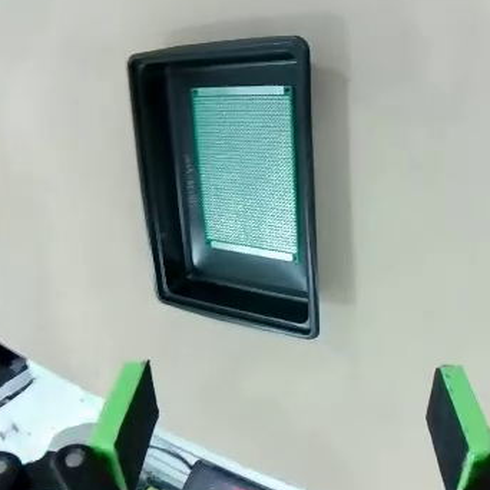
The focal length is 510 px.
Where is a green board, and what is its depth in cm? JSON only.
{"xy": [242, 122], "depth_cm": 33.6}
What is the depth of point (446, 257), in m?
0.298
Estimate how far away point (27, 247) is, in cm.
53.0
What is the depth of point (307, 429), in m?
0.403
